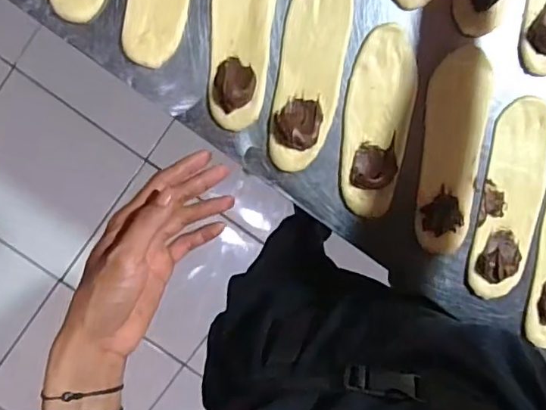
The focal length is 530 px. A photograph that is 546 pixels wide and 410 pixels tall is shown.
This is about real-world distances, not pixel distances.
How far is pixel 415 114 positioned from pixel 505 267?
0.181m

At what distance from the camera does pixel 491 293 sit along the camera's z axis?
22.27 inches

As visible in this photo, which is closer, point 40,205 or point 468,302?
point 468,302

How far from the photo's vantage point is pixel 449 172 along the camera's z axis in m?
0.542

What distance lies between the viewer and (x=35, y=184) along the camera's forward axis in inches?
62.09

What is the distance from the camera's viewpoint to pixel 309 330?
0.474 meters

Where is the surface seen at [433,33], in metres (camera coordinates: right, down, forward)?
(0.160, -0.171, 0.511)

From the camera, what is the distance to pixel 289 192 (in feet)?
1.852

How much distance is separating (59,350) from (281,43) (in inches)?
13.07

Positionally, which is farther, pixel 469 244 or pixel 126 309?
pixel 469 244

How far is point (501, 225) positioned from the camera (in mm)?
551

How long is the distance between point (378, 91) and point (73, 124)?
4.055 feet

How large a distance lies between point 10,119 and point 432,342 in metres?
1.351

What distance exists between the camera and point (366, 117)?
0.527 metres

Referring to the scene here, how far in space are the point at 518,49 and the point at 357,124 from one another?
0.177 metres

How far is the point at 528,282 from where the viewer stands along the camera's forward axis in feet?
1.850

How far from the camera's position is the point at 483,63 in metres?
0.515

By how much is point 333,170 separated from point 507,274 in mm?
205

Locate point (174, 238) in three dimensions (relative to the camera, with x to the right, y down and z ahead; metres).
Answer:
(-0.088, 0.029, 0.491)

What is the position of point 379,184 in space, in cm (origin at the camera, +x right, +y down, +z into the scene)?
(10.9, -2.1, 53.8)

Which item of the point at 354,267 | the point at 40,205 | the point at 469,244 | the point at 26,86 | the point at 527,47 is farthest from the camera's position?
the point at 40,205

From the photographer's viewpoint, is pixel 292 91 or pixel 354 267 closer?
pixel 292 91

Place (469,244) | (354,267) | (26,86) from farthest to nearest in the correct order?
(26,86), (354,267), (469,244)
